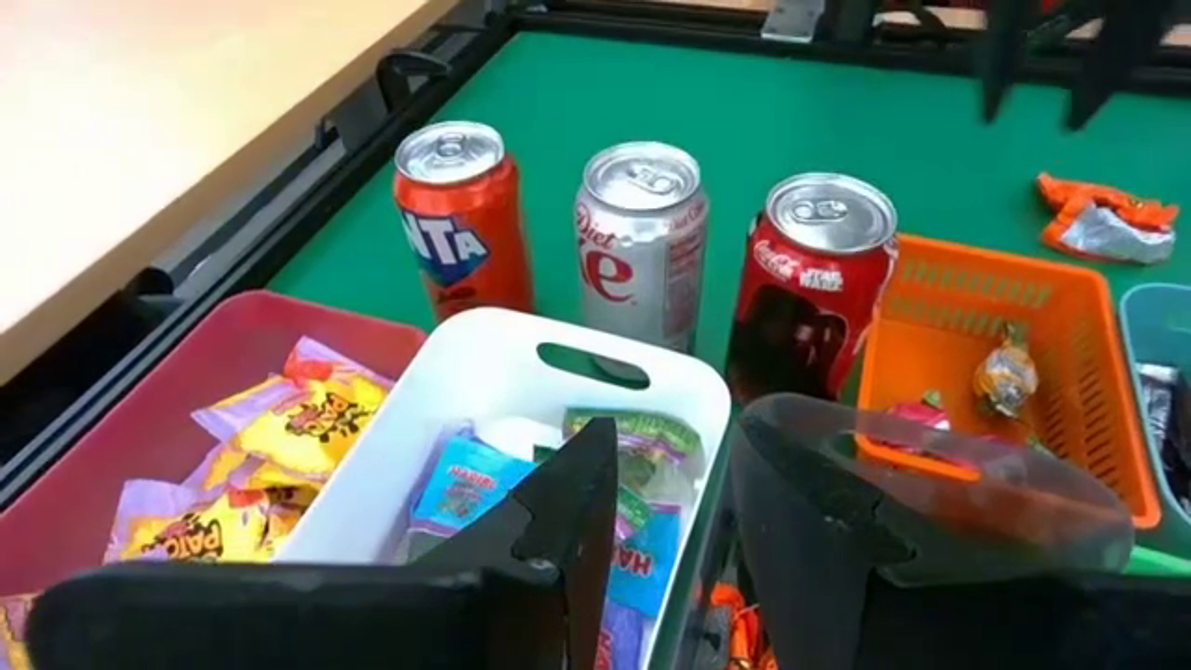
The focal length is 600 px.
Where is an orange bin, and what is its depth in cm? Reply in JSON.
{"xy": [961, 289], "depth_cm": 34.6}
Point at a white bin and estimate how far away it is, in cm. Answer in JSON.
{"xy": [477, 375], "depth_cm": 30.2}
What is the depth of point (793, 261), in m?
0.250
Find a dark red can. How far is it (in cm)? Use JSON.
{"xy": [821, 261], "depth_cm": 24.5}
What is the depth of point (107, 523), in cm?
27.5
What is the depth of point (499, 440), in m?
0.319
